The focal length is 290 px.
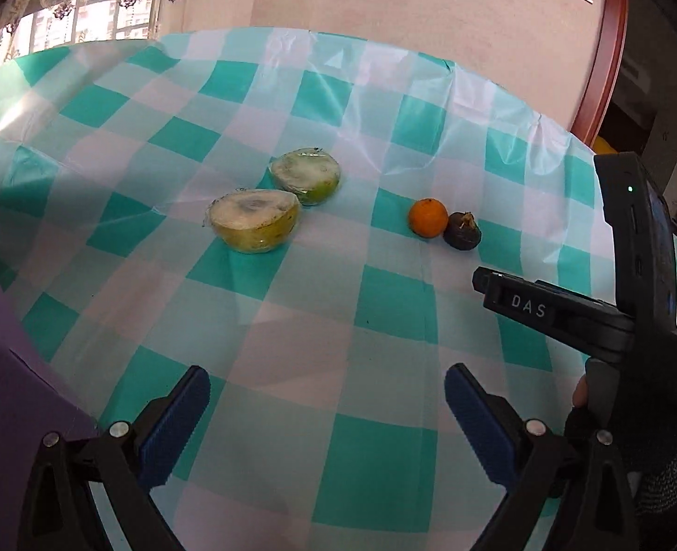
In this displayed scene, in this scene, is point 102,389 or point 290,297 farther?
point 290,297

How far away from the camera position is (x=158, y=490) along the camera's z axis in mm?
81

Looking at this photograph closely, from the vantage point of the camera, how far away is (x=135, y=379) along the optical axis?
0.381 ft

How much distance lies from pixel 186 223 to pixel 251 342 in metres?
0.126

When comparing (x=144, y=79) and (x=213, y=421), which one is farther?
(x=144, y=79)

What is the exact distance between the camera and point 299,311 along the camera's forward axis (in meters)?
0.173

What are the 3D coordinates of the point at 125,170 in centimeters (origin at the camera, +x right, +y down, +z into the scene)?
(-17.2, -8.8, 17.5)

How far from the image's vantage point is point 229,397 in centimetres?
12.5

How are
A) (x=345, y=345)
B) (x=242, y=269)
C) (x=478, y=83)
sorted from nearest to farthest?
(x=345, y=345) < (x=242, y=269) < (x=478, y=83)

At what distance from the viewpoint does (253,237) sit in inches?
6.81

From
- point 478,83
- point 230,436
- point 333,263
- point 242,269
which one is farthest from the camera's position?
point 478,83

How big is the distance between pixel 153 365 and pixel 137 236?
0.119 m

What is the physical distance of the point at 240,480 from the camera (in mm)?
97

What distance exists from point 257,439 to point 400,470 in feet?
0.231

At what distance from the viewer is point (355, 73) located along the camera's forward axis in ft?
0.842

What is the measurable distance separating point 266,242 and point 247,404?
0.328 feet

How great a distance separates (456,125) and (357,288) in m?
0.222

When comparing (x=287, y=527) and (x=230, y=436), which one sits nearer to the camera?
(x=287, y=527)

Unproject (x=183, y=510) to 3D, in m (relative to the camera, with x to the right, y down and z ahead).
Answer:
(-0.066, 0.101, 0.079)

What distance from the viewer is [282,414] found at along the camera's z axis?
12.5 centimetres

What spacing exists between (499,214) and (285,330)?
0.843 ft

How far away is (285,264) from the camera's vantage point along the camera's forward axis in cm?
19.8

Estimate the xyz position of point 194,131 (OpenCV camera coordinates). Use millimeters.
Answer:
(-137, -140, 227)
